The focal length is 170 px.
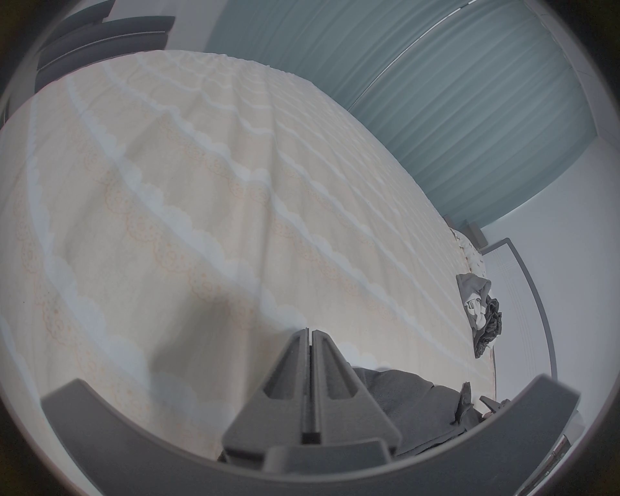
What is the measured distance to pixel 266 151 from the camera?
170 millimetres

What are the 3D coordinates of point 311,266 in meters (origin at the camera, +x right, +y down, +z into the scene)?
(0.002, 0.016, 0.140)

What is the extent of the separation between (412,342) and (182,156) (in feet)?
1.05

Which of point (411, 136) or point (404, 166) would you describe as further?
point (404, 166)

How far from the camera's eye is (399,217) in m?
0.35

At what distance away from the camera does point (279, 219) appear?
0.14 m

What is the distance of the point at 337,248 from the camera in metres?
0.17

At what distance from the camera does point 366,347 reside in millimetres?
134

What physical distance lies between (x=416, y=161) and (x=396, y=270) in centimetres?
140.2

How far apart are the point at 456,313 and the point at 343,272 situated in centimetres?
45.6

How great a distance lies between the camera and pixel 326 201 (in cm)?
19.9

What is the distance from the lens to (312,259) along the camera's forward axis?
0.14 m

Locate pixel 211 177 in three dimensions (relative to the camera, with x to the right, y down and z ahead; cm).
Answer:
(-7.9, -5.8, 12.0)

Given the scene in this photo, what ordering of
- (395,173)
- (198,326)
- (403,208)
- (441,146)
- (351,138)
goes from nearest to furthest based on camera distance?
(198,326) → (403,208) → (351,138) → (395,173) → (441,146)

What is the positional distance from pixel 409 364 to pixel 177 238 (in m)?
0.26

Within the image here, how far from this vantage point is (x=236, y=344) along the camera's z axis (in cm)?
8.2

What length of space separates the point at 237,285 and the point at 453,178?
5.749 feet

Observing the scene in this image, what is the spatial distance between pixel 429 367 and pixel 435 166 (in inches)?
60.44

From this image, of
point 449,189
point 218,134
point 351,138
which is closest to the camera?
point 218,134

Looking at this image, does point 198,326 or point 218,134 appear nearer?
point 198,326

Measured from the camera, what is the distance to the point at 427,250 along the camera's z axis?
1.256 ft

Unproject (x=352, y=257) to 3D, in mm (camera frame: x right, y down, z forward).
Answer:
(47, 10, 178)

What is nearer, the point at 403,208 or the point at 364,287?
the point at 364,287
